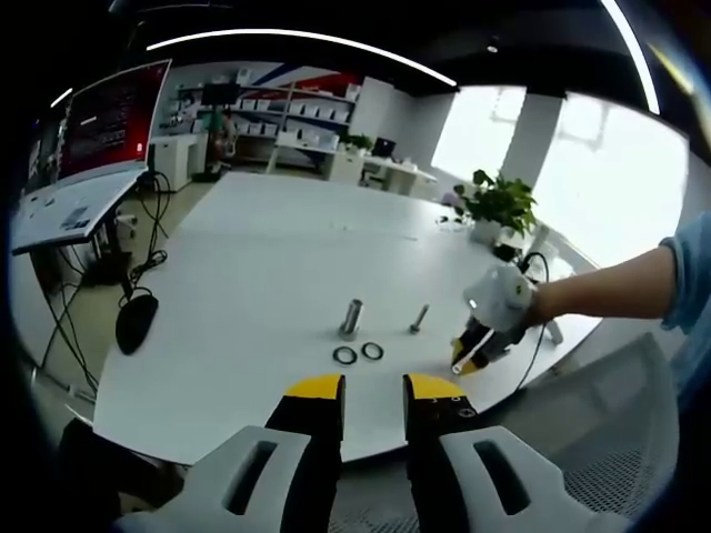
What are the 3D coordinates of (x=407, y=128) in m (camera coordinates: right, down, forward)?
(0.897, -3.470, 4.979)

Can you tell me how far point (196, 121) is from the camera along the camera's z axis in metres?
2.917

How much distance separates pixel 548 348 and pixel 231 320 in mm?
712

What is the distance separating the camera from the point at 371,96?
4.501 meters

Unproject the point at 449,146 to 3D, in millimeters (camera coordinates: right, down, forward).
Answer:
(1434, -2252, 3691)

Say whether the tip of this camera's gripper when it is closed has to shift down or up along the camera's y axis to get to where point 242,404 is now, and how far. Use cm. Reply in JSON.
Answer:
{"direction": "down", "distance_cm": 11.0}

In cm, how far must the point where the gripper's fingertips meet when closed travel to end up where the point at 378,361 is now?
22.9

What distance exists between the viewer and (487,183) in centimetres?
94.6

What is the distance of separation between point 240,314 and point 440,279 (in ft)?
1.583

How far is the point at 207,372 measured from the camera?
0.228 meters

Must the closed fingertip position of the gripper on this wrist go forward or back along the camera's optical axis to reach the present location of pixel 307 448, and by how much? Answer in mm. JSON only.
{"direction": "back", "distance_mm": 71}

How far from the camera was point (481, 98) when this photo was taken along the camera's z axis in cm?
286.8

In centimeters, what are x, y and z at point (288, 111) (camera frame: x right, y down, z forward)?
(-185.9, -357.1, 419.8)

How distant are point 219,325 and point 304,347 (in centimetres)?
13.8

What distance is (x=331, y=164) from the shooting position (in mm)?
3045

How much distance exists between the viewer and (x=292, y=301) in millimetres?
389

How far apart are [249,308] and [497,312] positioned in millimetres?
357

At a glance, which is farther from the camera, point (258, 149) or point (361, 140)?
point (258, 149)

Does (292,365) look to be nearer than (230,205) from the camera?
Yes

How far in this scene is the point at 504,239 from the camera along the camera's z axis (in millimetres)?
1020

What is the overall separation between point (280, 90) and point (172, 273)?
579.8 cm

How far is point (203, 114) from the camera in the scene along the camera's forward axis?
104.53 inches

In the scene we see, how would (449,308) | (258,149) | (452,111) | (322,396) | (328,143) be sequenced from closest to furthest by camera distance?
1. (322,396)
2. (449,308)
3. (328,143)
4. (452,111)
5. (258,149)

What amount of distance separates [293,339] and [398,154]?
5.830m

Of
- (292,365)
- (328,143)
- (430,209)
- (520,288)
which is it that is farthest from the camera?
(328,143)

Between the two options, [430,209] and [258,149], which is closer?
[430,209]

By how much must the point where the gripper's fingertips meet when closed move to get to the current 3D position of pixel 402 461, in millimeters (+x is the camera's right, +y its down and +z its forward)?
(41, 180, 87)
